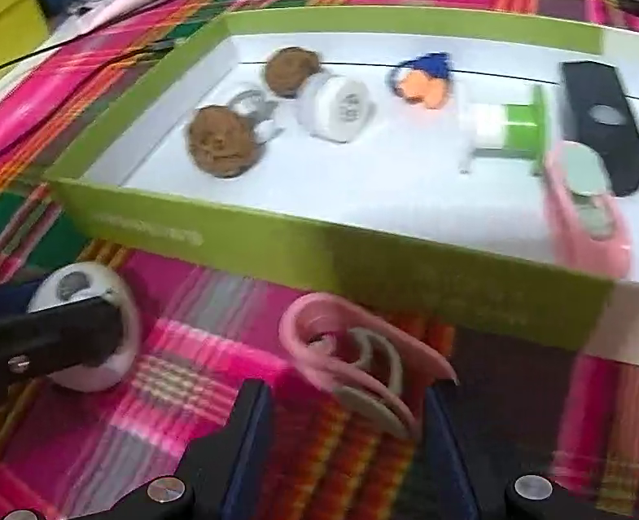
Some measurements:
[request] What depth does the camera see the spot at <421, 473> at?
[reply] In this image, the depth of the spot at <421, 473> is roughly 11.7 cm.
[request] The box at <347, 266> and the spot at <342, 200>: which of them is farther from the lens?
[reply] Checking the box at <347, 266> against the spot at <342, 200>, the farther from the camera turns out to be the spot at <342, 200>.
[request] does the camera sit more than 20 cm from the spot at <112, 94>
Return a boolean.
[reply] true
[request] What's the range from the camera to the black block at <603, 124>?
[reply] As far as I can tell, the black block at <603, 124> is 15.2 cm from the camera.
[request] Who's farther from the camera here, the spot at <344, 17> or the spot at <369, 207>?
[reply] Between the spot at <369, 207> and the spot at <344, 17>, the one that lies farther from the camera is the spot at <344, 17>.
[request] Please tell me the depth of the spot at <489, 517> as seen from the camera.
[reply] The distance from the camera to the spot at <489, 517> is 7.0 cm.
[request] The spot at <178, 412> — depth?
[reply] The spot at <178, 412> has a depth from the camera of 14.3 cm.
